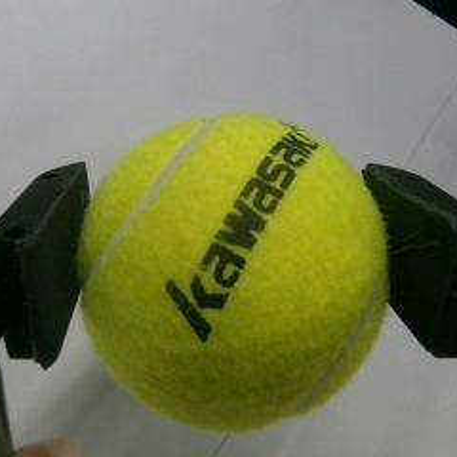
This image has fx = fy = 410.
The span of the tennis ball at pixel (233,267) from edge to edge is 2.6 in.
